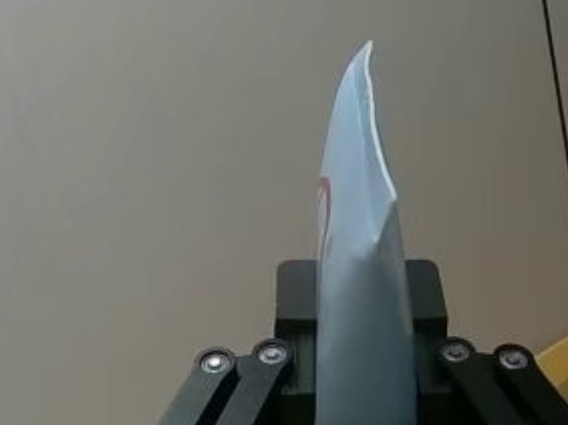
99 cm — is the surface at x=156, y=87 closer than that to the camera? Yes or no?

yes

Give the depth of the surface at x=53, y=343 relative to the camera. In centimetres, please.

about 40.5 cm

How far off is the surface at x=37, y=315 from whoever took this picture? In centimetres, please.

about 39.9 cm

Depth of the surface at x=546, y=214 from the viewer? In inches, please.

about 22.6 in

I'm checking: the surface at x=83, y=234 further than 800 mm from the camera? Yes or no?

no

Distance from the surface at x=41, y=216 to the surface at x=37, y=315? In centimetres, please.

about 4.8 cm

